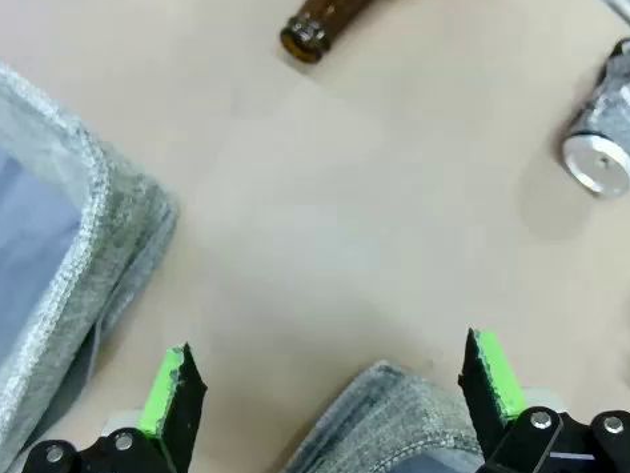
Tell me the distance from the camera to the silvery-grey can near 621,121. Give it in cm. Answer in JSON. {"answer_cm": 24.6}
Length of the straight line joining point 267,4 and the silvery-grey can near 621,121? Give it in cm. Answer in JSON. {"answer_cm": 22.1}
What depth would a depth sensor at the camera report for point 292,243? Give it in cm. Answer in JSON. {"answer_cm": 24.6}
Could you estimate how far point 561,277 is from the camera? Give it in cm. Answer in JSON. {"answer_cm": 26.4}
